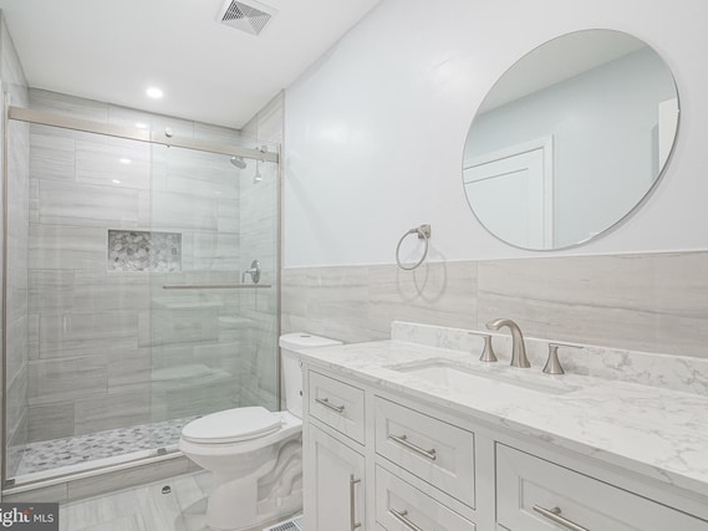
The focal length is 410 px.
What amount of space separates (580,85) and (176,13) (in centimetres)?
200

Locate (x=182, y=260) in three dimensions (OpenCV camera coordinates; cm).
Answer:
(-110, -3, 267)

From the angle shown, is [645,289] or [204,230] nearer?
[645,289]

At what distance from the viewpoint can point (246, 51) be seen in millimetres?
2471

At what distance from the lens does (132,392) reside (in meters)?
3.07

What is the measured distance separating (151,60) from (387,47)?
5.15 feet

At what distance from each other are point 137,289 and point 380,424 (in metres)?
2.54

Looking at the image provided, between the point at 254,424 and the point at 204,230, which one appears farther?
the point at 204,230

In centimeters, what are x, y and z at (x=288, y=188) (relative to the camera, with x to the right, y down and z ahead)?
(-46, -54, 286)

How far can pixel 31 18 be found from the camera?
86.4 inches

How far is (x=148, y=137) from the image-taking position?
8.56 feet

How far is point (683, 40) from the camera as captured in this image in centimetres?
96

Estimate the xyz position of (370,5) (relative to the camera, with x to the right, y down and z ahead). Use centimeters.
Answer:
(9, -132, 205)

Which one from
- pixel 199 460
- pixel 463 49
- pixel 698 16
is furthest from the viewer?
pixel 199 460

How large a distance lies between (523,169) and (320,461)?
121cm

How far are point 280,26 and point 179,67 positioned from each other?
850 millimetres

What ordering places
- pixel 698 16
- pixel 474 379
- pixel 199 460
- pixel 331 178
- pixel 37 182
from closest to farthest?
1. pixel 698 16
2. pixel 474 379
3. pixel 199 460
4. pixel 331 178
5. pixel 37 182

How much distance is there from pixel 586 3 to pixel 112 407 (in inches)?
140

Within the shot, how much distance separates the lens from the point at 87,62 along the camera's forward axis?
2.63 meters

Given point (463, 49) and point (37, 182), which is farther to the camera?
point (37, 182)

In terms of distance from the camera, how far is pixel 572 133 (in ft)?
3.91

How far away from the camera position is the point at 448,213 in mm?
1582

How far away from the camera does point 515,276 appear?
1327 millimetres
